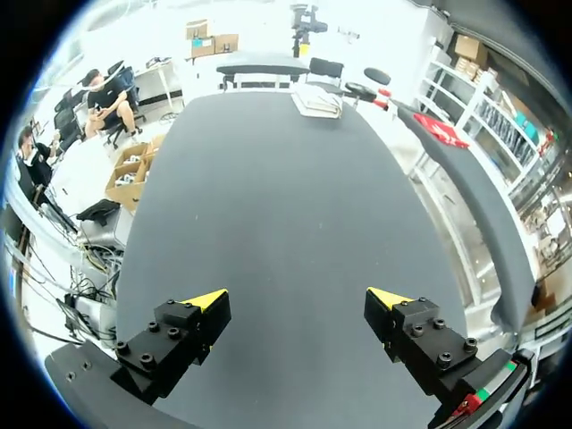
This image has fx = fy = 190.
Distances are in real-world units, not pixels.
Straight-line distance, the spot at pixel (337, 243) to the spot at pixel (390, 302): 24 centimeters.
Of the bag at pixel (315, 100) and the spot at pixel (390, 302), the more distant from the viewpoint is the bag at pixel (315, 100).
The distance between the lens and the spot at pixel (299, 330) is 24 centimeters.
The z-distance from the camera to the spot at pixel (354, 349) is 23 centimeters.
In camera coordinates, the spot at pixel (373, 315) has a depth of 10 centimeters.
